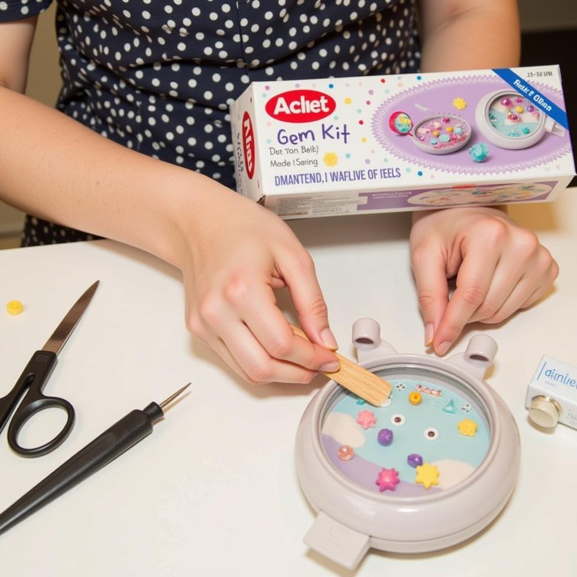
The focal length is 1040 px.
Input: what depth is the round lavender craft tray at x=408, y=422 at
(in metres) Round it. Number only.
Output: 0.60
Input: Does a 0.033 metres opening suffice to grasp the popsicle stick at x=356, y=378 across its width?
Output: Yes.
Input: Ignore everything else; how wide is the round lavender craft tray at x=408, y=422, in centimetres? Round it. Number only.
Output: 15
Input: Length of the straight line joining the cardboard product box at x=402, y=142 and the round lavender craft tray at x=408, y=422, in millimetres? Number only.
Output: 184
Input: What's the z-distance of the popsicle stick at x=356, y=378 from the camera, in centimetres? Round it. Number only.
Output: 62
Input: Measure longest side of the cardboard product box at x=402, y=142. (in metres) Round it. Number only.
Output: 0.21
